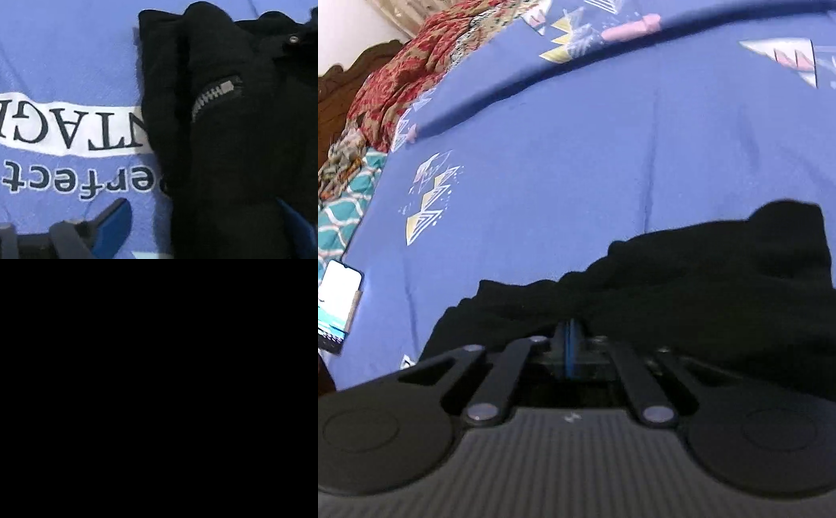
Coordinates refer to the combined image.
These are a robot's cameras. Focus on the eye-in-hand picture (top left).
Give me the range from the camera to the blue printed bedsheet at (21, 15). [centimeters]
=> 24.3 cm.
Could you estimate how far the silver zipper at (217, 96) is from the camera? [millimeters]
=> 164 mm.
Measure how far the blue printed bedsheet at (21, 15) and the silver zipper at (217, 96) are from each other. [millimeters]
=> 183 mm.
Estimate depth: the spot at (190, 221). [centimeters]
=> 14.0 cm.
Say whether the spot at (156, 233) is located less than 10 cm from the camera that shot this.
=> No.
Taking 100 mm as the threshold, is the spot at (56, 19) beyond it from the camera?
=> Yes.
